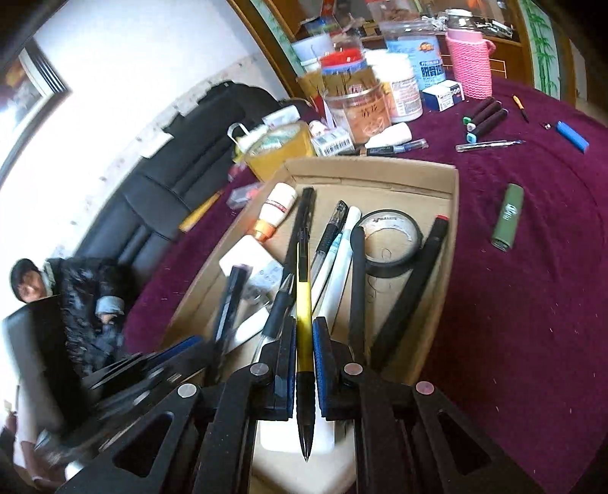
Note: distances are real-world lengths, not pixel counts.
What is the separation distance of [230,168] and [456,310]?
46.54 inches

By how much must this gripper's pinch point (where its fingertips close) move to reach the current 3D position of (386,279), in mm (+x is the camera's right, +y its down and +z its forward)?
(60, -24, 27)

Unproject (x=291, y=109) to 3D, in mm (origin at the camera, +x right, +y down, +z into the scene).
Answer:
(-39, -697, 906)

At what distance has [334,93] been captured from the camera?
228 millimetres

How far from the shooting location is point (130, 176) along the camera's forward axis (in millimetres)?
883

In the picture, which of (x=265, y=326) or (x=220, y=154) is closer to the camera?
(x=265, y=326)

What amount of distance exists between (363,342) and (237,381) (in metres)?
0.085

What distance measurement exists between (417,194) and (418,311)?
0.110m

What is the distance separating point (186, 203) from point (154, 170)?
0.244m

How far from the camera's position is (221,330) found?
16.6 centimetres

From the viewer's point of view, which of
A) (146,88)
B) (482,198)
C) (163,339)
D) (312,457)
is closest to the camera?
(312,457)

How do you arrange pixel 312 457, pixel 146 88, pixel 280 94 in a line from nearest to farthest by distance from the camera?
pixel 312 457
pixel 146 88
pixel 280 94

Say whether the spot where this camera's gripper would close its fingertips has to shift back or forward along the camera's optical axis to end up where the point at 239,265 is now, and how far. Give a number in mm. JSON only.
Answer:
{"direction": "forward", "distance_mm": 56}

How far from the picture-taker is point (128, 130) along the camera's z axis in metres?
0.881

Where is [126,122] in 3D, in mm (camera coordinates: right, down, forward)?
(-968, -776, 855)

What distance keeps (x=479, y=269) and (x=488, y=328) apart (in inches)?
1.72

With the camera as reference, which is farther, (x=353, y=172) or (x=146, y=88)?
(x=146, y=88)

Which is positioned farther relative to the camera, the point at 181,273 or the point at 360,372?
the point at 181,273

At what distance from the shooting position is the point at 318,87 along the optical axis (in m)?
0.273

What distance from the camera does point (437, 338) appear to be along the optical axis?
123 millimetres

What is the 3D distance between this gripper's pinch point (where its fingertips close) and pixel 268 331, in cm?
3.7

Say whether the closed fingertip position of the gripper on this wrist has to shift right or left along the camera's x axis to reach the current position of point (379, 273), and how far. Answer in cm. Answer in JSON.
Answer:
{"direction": "right", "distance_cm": 5.4}

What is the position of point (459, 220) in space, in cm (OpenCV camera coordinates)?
(13.1, -3.4, 15.7)

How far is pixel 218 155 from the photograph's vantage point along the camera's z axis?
41.43 inches

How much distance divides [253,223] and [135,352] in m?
0.254

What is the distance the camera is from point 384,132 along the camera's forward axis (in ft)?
0.787

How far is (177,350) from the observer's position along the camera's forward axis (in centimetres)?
14.4
